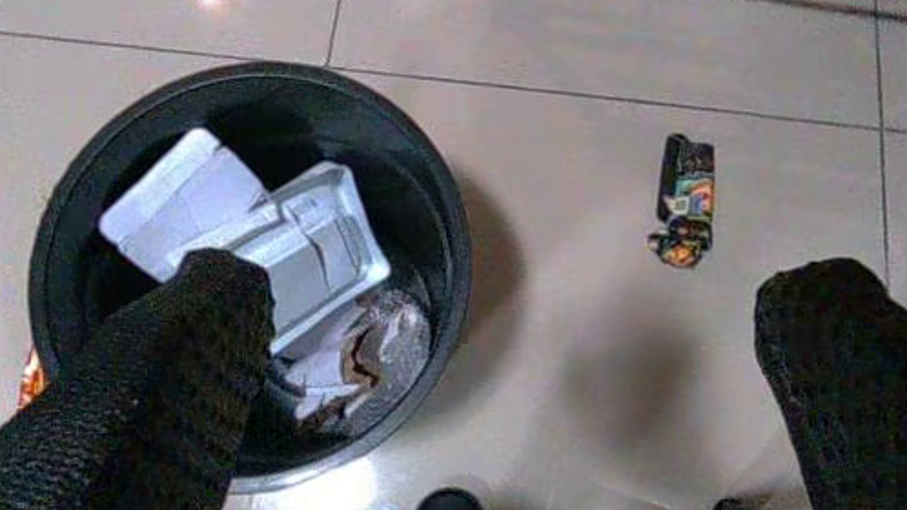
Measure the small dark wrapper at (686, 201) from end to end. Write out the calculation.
Physical size ≈ 12.0 cm
Opposite edges: (675, 267), (697, 143)
Size in the image = √((697 − 675)² + (267 − 143)²) = 126 px
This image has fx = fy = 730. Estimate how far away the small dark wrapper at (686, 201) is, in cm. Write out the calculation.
Distance = focal length × physical size / size in the image = 730 × 12.0 / 126 = 69.5 cm
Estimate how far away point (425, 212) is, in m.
0.51
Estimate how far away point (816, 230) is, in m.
0.67
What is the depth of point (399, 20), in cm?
72.6
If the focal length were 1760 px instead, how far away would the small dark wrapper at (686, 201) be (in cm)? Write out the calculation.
Distance = focal length × physical size / size in the image = 1760 × 12.0 / 126 = 167.6 cm
